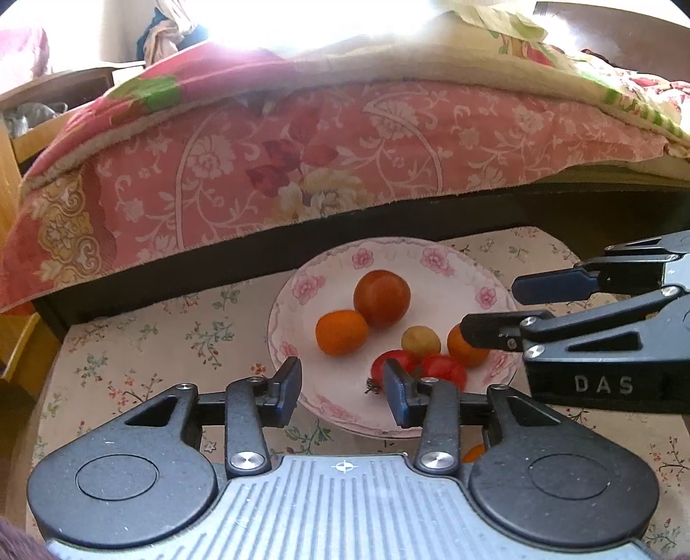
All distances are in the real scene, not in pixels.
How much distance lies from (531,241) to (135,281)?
0.428 meters

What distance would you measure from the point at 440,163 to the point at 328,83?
128mm

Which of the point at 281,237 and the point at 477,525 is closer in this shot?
the point at 477,525

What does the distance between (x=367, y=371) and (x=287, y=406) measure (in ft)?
0.397

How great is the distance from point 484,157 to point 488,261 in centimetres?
10.7

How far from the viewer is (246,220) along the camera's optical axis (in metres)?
0.269

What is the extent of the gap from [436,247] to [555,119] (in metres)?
0.234

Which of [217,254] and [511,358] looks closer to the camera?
[511,358]

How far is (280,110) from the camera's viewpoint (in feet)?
0.783

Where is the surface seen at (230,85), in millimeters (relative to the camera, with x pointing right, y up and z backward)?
(-90, 162, -204)

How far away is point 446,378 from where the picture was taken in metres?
0.187

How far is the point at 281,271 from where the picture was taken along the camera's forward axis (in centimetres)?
30.8

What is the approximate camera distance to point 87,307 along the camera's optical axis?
26.7cm

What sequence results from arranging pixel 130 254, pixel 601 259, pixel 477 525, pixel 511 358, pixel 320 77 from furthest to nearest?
1. pixel 130 254
2. pixel 320 77
3. pixel 511 358
4. pixel 601 259
5. pixel 477 525

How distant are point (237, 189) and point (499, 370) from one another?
9.73 inches

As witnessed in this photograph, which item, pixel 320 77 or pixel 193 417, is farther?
pixel 320 77

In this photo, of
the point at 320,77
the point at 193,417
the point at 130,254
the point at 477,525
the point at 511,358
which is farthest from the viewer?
the point at 130,254

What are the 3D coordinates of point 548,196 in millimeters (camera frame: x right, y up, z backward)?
(250, 118, -329)

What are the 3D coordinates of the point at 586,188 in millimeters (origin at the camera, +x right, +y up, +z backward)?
(336, 144, -341)

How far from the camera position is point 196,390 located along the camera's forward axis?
0.301 feet

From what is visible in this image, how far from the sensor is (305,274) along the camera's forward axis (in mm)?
264

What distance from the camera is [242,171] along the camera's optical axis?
250mm

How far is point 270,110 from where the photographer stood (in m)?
0.236
